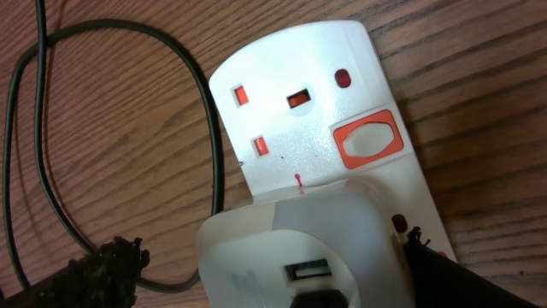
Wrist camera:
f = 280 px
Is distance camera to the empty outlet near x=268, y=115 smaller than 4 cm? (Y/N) N
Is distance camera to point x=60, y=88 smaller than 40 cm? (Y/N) Y
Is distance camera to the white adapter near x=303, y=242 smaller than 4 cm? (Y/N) N
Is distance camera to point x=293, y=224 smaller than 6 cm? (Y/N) N
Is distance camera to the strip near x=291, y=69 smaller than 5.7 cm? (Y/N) N
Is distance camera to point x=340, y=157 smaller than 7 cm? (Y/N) N
